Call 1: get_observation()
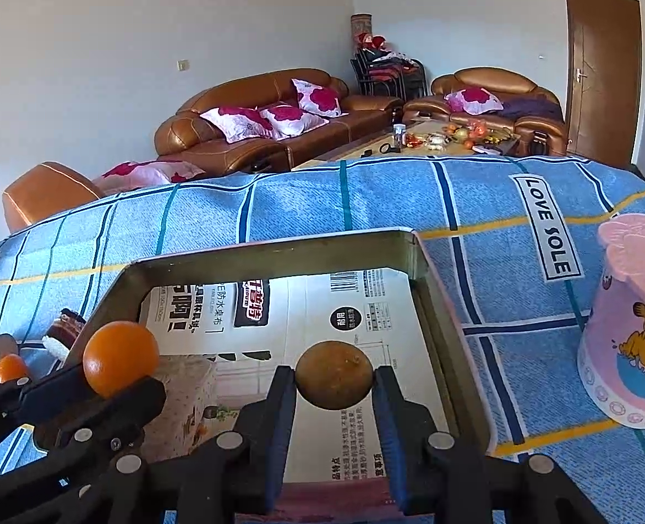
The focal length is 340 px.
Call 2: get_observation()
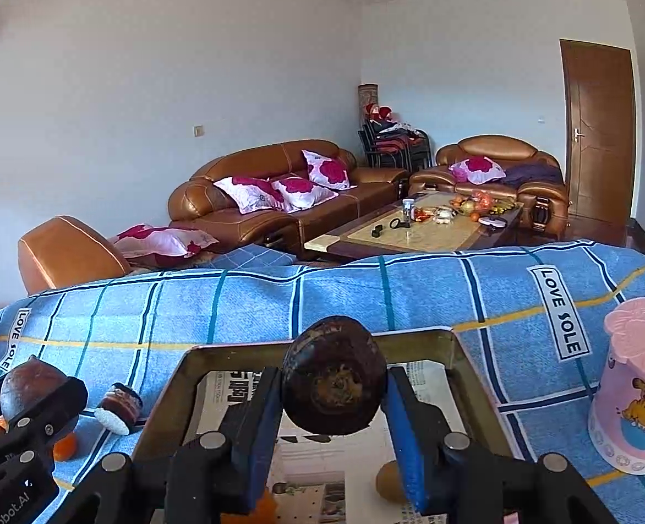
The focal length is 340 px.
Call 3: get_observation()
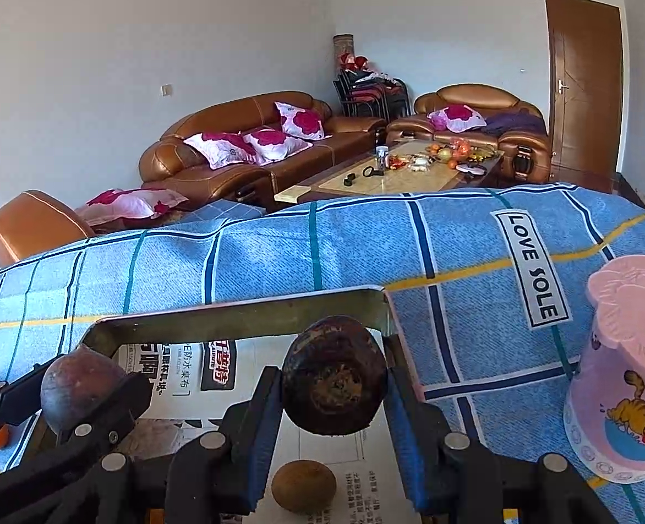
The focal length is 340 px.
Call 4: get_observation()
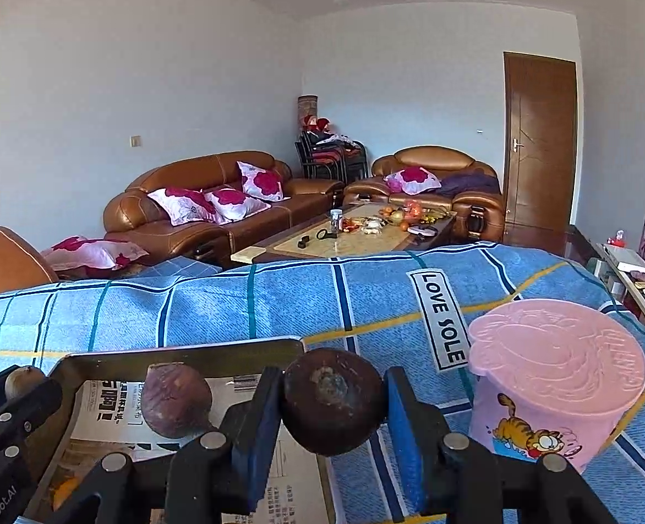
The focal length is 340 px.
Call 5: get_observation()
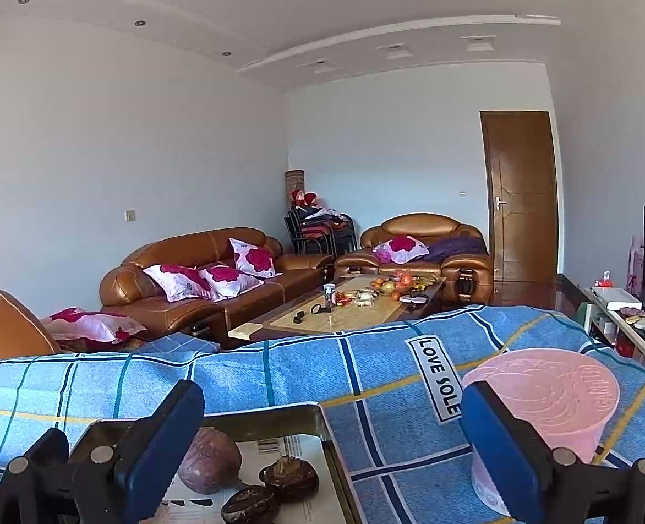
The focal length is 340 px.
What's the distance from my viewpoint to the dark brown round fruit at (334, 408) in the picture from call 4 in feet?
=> 0.3ft
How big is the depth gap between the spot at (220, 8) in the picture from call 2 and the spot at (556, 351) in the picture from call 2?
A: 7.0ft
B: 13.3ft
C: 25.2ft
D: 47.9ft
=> A
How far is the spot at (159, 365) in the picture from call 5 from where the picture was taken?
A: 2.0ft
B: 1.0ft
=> B
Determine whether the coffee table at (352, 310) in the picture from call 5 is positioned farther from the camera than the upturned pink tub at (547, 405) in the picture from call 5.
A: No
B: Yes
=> B
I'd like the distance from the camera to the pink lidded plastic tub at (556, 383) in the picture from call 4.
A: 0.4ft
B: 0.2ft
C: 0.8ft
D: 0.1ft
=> A
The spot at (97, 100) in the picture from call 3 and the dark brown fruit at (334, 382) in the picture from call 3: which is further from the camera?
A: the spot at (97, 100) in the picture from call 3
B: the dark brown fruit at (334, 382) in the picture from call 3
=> A
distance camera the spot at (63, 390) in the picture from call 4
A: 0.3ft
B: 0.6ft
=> B
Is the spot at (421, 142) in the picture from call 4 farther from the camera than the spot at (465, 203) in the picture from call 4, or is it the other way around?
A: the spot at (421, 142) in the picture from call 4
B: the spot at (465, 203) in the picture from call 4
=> A
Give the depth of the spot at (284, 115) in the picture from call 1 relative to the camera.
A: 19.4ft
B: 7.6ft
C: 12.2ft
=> B
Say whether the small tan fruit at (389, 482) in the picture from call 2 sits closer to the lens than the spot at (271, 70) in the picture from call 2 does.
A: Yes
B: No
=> A
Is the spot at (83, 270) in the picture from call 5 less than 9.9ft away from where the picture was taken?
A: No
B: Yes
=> B
